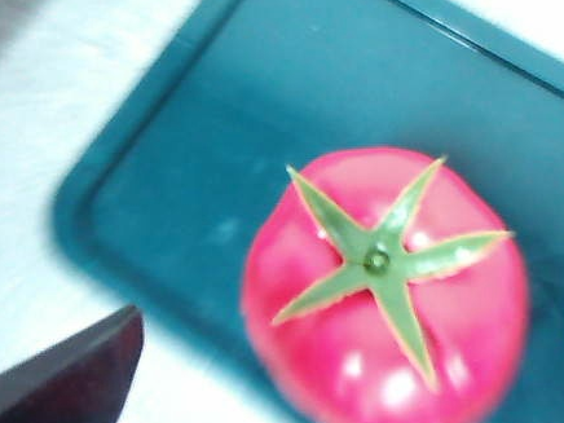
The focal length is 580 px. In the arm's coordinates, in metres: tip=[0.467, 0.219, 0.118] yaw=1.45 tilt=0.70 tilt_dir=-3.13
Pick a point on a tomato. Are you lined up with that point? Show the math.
Tomato: pixel (386, 296)
Going straight down, the gripper lands at: (366, 326)
Error right in the image ≈ 0.005 m
Error up in the image ≈ 0.007 m
Image right, in the arm's axes = (cos(yaw), sin(yaw)) = (cos(1.45), sin(1.45)) = (0.121, 0.993)
Image up, in the arm's axes = (-sin(yaw), cos(yaw)) = (-0.993, 0.121)
Move = error right × image right + error up × image up = 0.005 × (0.121, 0.993) + 0.007 × (-0.993, 0.121) = (-0.006, 0.006) m
Goal = tip + move = (0.467, 0.219) + (-0.006, 0.006) = (0.461, 0.225) m
Length of the move = √((-0.006)² + 0.006²) = 0.008 m
Lined up (within 0.02 m)? 0.008 < 0.02, so yes
